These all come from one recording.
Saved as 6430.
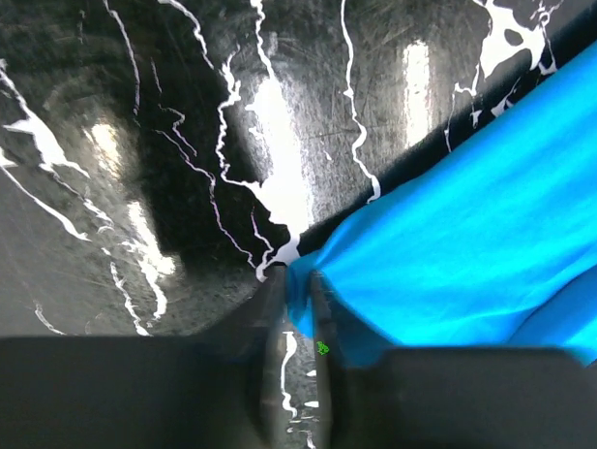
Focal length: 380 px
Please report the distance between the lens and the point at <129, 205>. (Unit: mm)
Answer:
123 mm
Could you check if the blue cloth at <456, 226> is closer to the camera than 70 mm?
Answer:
no
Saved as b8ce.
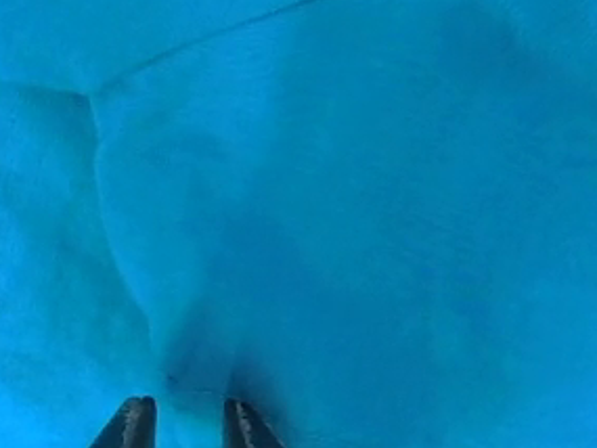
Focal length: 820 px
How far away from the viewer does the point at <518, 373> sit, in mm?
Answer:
163 mm
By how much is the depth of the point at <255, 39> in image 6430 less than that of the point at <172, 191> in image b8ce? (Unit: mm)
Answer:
29 mm
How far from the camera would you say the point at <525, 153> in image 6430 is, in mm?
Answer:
144 mm
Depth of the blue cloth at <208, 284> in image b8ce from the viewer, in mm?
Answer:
147 mm
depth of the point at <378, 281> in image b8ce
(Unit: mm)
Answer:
152 mm
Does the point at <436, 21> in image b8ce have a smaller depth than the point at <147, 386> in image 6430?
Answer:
no
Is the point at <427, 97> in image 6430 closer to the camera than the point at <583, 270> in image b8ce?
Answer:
yes
